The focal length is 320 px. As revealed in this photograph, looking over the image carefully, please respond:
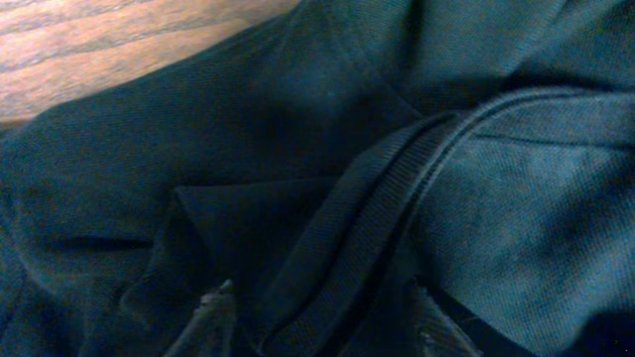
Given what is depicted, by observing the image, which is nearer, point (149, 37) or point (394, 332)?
point (394, 332)

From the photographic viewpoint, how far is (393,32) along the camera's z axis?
0.390ft

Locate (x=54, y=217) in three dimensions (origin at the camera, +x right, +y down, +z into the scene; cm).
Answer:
(-8.9, 1.3, 10.7)

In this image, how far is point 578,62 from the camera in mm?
111

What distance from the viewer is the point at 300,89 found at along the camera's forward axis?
0.397 feet

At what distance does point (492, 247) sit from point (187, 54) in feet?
0.429

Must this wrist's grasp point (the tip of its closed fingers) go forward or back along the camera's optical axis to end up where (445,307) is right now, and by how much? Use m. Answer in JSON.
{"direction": "back", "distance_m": 0.021}

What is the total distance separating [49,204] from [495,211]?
0.148m

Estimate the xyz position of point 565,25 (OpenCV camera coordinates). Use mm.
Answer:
(86, -54, 112)

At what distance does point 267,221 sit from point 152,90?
0.203 ft

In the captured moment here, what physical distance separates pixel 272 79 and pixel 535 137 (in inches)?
3.66

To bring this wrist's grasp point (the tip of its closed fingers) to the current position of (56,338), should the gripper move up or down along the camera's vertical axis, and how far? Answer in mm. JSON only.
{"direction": "down", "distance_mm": 21}

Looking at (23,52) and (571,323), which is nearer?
(571,323)

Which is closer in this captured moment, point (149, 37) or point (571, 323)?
point (571, 323)

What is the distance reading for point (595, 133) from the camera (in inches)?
4.09

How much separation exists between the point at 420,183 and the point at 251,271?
2.47 inches

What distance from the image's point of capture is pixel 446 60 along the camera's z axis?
11.5cm

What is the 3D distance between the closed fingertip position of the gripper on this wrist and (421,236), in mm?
39

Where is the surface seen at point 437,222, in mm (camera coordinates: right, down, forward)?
(38, 14, 105)

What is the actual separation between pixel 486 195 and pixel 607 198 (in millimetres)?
36

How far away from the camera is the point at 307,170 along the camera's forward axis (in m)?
0.121

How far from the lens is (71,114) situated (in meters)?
0.108

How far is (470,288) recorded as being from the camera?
0.103 metres

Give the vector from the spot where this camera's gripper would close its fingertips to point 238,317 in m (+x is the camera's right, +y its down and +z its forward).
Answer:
(-0.025, 0.011, 0.007)

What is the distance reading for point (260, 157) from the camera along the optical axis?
12.0cm
